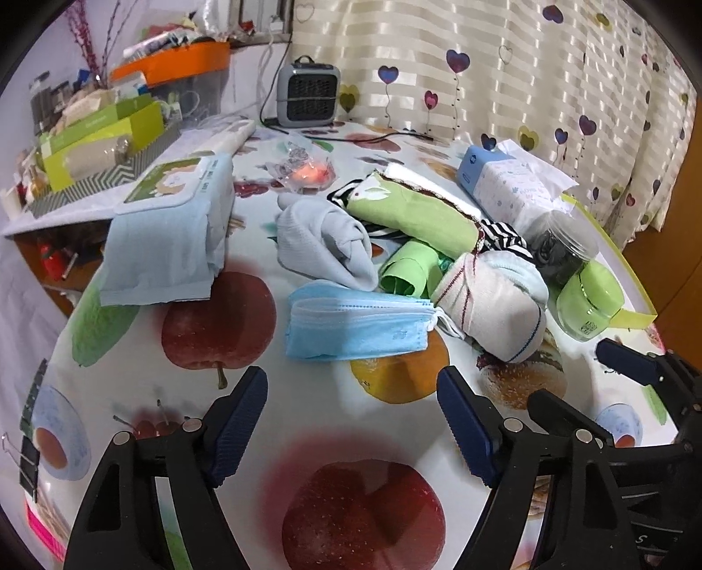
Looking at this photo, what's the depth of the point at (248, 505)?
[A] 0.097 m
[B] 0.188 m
[A] 0.097 m

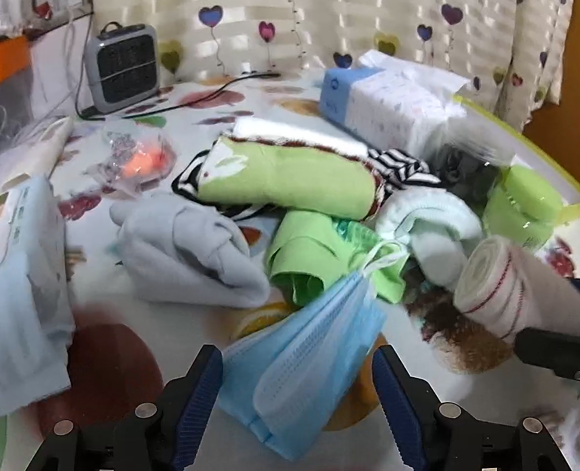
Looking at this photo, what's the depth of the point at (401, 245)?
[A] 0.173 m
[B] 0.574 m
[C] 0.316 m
[A] 0.173 m

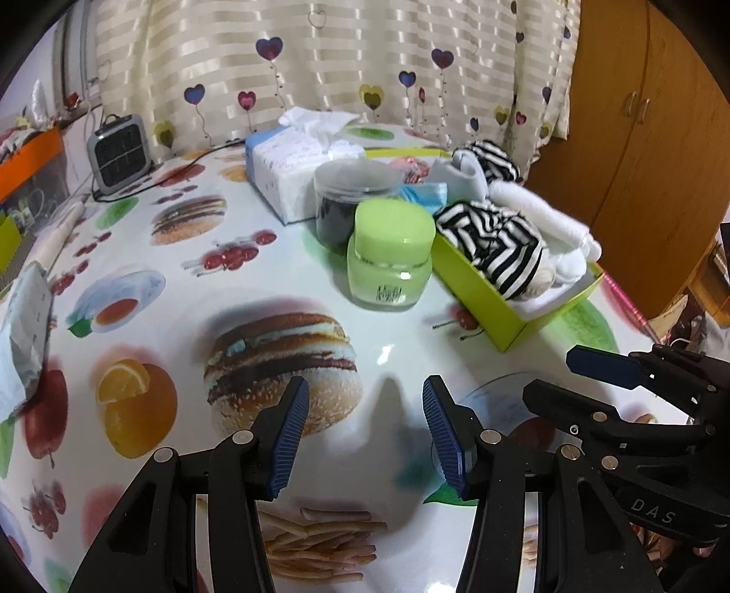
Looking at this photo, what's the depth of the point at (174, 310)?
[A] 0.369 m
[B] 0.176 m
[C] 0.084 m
[B] 0.176 m

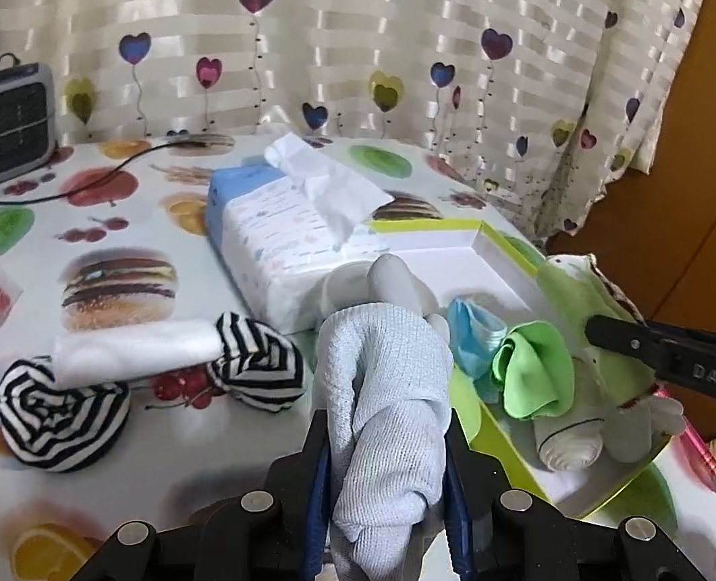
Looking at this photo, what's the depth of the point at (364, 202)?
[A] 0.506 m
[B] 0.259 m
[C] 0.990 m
[B] 0.259 m

